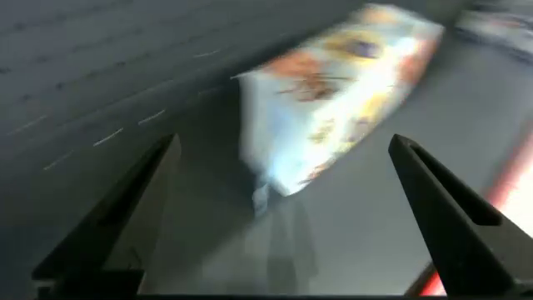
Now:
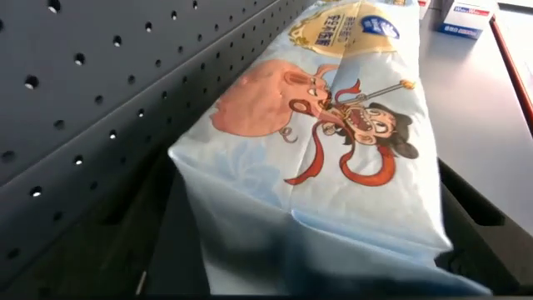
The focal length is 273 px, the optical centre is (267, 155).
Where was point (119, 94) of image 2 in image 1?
[229, 50]
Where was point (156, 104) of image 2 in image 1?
[246, 59]
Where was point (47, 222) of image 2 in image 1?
[183, 103]
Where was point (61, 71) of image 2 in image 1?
[208, 34]
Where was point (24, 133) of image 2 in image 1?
[188, 59]
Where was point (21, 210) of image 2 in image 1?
[176, 92]
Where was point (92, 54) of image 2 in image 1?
[223, 28]
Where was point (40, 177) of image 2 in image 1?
[187, 80]
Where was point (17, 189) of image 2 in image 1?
[178, 82]
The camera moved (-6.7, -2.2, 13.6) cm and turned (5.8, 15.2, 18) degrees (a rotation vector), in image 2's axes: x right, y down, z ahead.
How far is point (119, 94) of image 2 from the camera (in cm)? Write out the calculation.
In image 1: (229, 50)
Lens distortion: small
With the camera's turn undone = (229, 50) rotated by (-5.8, -15.2, -18) degrees = (125, 102)
Parallax in y = 102 - 94 = 8 px, too small to triangulate
Depth: about 17.1 cm
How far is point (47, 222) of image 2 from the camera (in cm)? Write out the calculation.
In image 1: (183, 103)
Lens distortion: small
With the camera's turn undone = (183, 103) rotated by (-5.8, -15.2, -18) degrees = (87, 170)
Parallax in y = 170 - 222 = -52 px
Pixels from centre = 170 - 155 = 15 px
Depth = (focal length * move down - pixels from centre * move ahead) / parallax = (273 * (-2.2) - 15 * 13.6) / (-52) = (-600.6 - 204) / (-52) = -804.6 / (-52) = 15.5 cm
